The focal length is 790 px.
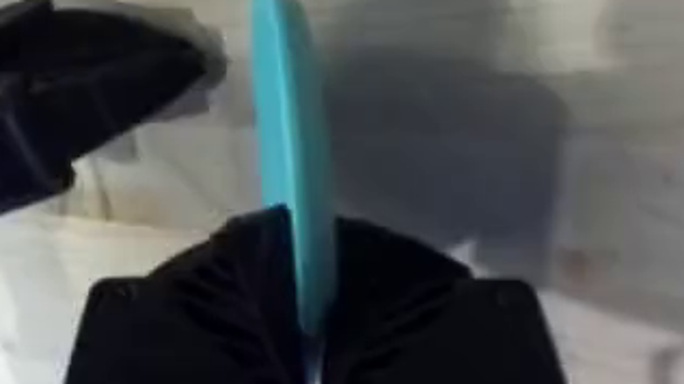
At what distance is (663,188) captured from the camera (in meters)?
0.21

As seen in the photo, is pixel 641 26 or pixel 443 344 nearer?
pixel 443 344

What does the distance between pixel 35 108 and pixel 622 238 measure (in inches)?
6.75

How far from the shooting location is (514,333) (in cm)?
14.0

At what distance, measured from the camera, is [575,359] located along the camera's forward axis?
250mm

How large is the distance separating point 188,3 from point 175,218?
0.09 metres

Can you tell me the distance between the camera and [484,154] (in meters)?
0.24

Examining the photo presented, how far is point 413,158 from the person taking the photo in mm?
251

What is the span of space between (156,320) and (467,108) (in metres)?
0.12

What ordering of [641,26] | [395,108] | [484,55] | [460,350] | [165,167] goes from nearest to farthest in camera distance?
[460,350] < [641,26] < [484,55] < [395,108] < [165,167]

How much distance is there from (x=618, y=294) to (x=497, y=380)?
0.12m

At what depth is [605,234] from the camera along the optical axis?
0.752 feet

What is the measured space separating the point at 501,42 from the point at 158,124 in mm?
143

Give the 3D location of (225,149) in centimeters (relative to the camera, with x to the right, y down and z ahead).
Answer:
(-4.3, -1.6, 29.1)

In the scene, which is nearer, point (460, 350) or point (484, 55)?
point (460, 350)

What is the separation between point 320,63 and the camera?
10.02 inches

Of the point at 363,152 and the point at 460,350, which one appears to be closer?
the point at 460,350

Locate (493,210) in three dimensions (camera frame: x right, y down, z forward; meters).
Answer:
(0.046, 0.006, 0.244)

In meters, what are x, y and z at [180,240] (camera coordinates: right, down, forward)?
(-0.067, 0.020, 0.323)

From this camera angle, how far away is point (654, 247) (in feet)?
0.73

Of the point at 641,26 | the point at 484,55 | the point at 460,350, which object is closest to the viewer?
the point at 460,350

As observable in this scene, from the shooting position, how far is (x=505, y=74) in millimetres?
225
